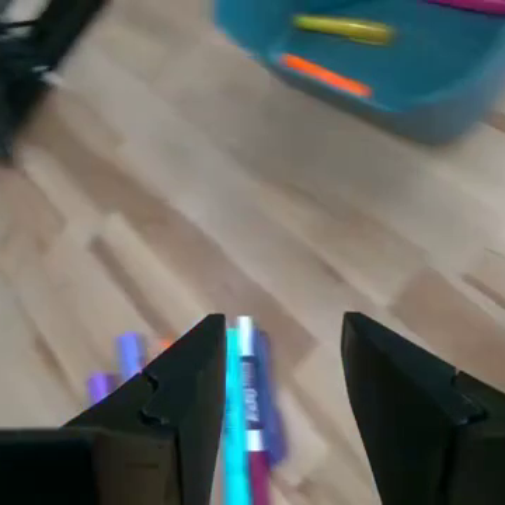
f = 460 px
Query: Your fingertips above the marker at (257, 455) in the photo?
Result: Yes.
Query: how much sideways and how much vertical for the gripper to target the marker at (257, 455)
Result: The end effector points straight at the marker at (257, 455) after shifting 3 millimeters to the left and 169 millimeters down.
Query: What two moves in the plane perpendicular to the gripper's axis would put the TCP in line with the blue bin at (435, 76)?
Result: The alignment correction needed for the blue bin at (435, 76) in the end effector's frame is 122 millimeters to the right and 61 millimeters up.
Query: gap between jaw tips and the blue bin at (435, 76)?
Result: The blue bin at (435, 76) sits 281 millimeters from the gripper's fingertips.
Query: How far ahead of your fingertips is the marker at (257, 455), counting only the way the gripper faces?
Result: The axial distance from the jaws to the marker at (257, 455) is 133 millimeters.
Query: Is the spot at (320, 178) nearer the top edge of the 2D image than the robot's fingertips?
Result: Yes.
